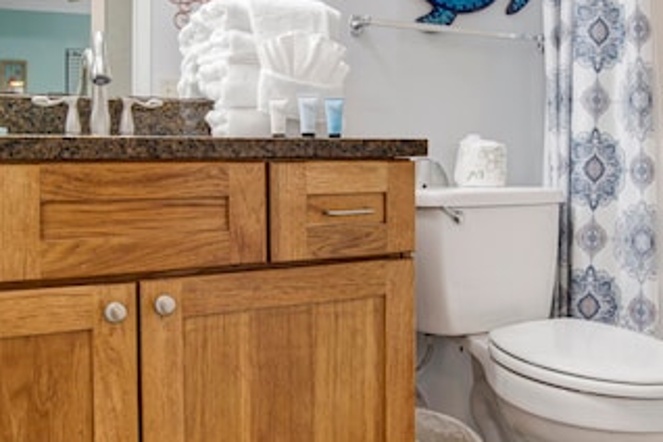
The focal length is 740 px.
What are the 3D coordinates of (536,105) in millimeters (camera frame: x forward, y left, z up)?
(2172, -622, 350)

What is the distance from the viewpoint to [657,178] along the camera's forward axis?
1.81 m

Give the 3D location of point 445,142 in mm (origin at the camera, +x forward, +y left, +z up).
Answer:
(2027, -318, 218)

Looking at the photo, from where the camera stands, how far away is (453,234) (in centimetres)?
169

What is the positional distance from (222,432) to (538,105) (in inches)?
56.9

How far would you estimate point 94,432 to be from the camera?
1085 millimetres

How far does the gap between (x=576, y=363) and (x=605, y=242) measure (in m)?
0.55

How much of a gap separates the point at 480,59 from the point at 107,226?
4.33 feet

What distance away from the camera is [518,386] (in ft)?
4.94

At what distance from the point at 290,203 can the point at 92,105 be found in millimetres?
583

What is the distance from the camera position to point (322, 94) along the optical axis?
160 cm

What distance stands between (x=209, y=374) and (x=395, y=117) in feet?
3.32

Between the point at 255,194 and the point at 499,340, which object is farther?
the point at 499,340

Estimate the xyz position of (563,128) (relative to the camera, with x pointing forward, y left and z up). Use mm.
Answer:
(1985, -644, 257)

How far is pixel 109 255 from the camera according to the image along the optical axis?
108cm

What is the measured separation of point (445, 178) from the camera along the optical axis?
200 cm

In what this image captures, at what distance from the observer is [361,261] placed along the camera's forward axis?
50.1 inches

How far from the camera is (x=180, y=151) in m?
1.11

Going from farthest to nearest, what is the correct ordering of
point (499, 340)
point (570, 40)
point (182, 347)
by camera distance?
point (570, 40)
point (499, 340)
point (182, 347)

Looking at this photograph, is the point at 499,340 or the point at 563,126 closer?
the point at 499,340

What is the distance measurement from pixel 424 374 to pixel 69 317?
1.12 m

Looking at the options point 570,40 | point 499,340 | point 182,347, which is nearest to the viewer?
point 182,347
